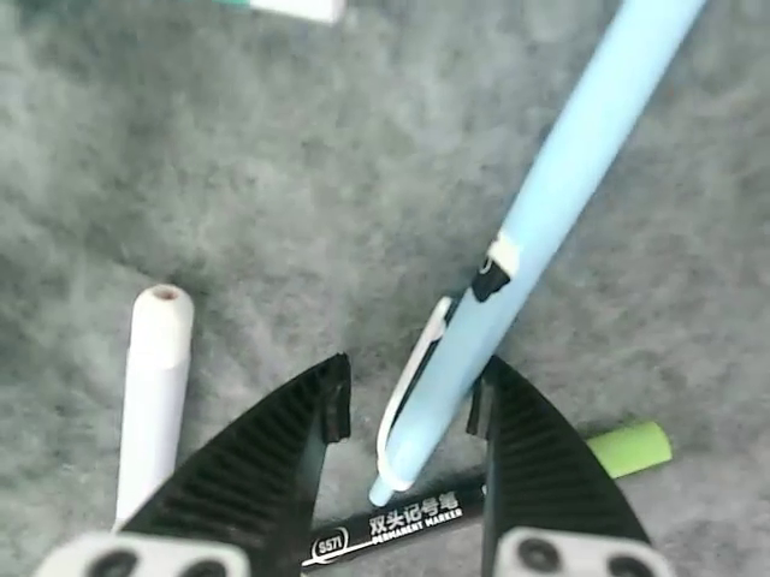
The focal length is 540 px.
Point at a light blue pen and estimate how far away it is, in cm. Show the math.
Pixel: (461, 337)
Edges: (500, 227), (550, 258)
Apparent span = √((550 − 500)² + (258 − 227)²) = 59 px
True span ≈ 1.1 cm
Distance from the camera = focal length × true span / apparent span = 540 × 1.1 / 59 = 10.1 cm
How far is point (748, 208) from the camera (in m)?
0.10
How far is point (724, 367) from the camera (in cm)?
11.7
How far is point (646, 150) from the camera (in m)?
0.10
